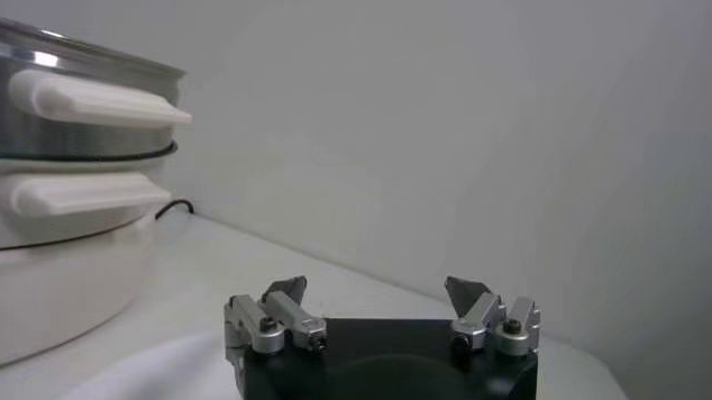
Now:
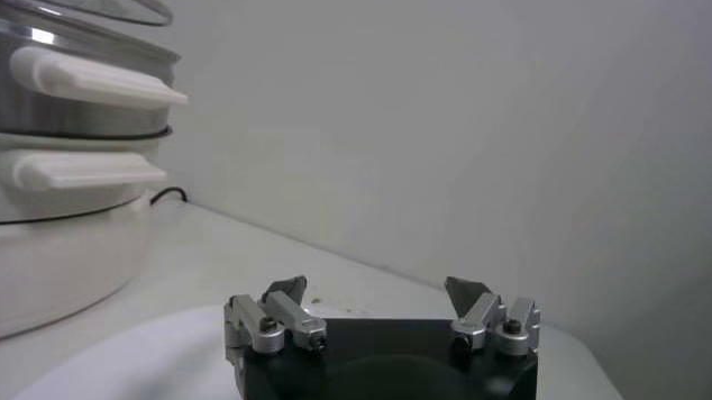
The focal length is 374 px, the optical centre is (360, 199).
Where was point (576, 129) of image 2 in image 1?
[591, 140]
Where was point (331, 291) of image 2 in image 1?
[339, 308]
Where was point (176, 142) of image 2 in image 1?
[183, 153]
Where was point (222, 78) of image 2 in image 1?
[229, 89]
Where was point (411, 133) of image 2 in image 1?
[420, 144]
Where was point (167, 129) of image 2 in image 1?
[172, 146]
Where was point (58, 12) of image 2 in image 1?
[59, 34]
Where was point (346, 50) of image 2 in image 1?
[353, 60]
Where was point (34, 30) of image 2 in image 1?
[33, 53]
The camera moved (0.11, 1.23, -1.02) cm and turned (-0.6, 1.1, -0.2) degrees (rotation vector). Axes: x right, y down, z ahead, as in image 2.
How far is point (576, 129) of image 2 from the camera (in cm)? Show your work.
Same point in image 1: (591, 140)
Lens distortion: small
Without the rotation = (591, 140) rotated by (0.6, -1.1, 0.2) degrees = (582, 137)
Parallax in y = 137 - 129 = 8 px, too small to triangulate
Depth ≈ 45.7 cm
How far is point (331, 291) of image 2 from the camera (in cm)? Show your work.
Same point in image 1: (339, 308)
Lens distortion: small
Without the rotation = (339, 308) rotated by (0.6, -1.1, 0.2) degrees = (331, 304)
Parallax in y = 304 - 291 = 13 px
Pixels from centre = 304 - 199 = 105 px
Depth = (focal length · move down - pixels from centre · move ahead) / parallax = (374 · 1.23 - 105 · (-1.02)) / 13 = (460.02 - (-107.1)) / 13 = 567.12 / 13 = 43.6 cm
